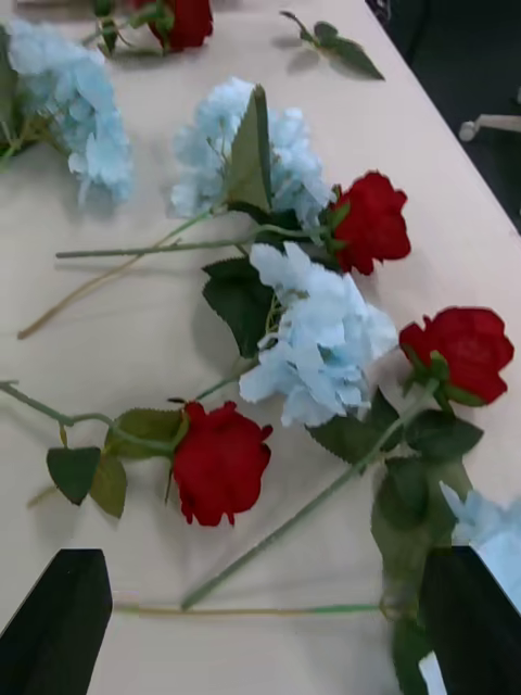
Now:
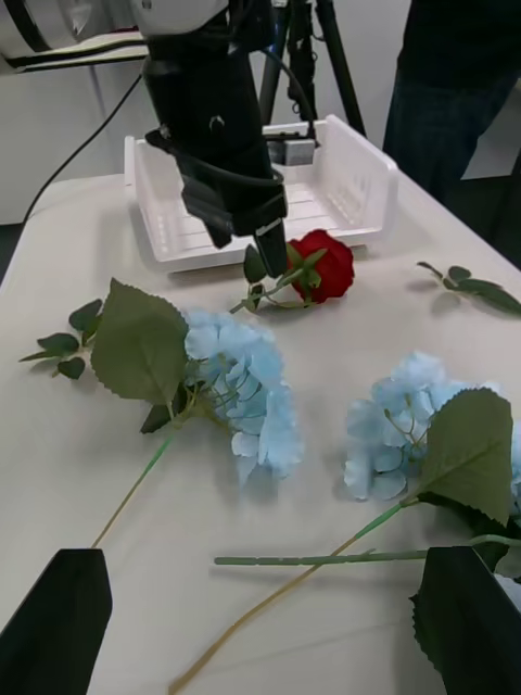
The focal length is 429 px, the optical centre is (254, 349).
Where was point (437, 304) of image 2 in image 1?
[297, 62]
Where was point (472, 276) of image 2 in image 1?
[338, 34]
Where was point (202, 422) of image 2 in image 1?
[50, 157]
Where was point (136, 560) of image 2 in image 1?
out of view
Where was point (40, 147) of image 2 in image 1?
out of view
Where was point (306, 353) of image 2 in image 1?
[158, 100]
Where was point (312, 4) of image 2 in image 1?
out of view
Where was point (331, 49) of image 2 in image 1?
out of view
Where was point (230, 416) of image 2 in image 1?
[67, 139]
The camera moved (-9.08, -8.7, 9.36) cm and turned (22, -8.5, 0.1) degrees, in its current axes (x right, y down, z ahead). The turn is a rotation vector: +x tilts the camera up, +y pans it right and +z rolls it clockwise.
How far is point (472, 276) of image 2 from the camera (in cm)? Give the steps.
In image 1: (338, 34)
Lens distortion: small
Without the rotation = (338, 34) rotated by (-22, 8.5, -0.1) degrees = (386, 233)
Parallax in x = 386 - 472 = -86 px
Pixels from centre = 386 - 254 = 132 px
Depth = (focal length * move right - pixels from centre * move ahead) / parallax = (429 * (-9.08) - 132 * 9.36) / (-86) = (-3895.32 - 1235.52) / (-86) = -5130.84 / (-86) = 59.7 cm
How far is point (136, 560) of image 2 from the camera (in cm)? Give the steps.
In image 1: out of view, so can't triangulate
Depth ≈ 32.5 cm
